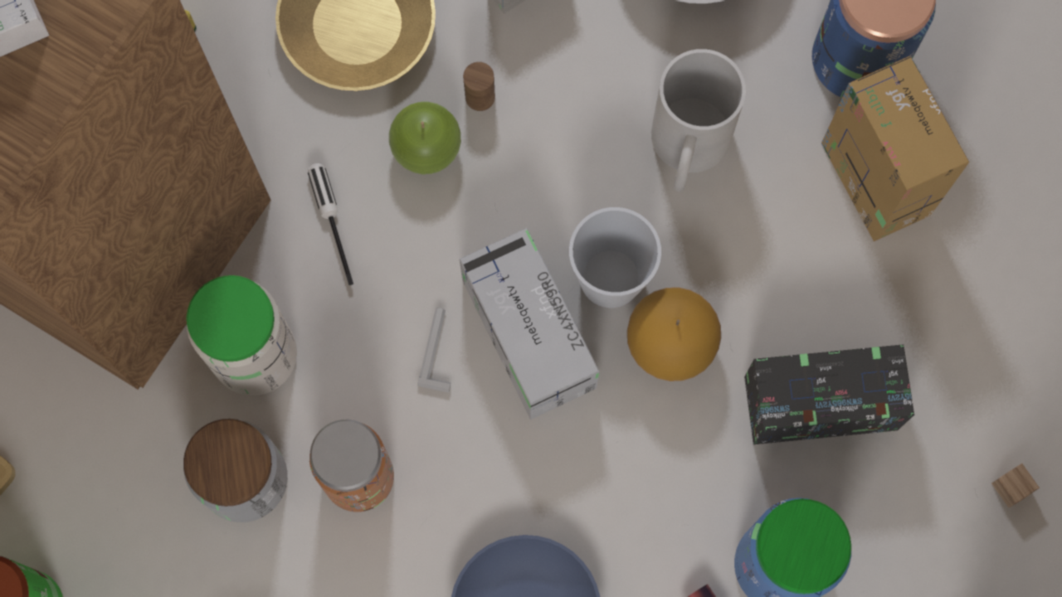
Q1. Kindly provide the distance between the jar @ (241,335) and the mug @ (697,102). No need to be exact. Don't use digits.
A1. Forty-eight centimetres

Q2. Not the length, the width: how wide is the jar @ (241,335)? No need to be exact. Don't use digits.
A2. Seven centimetres

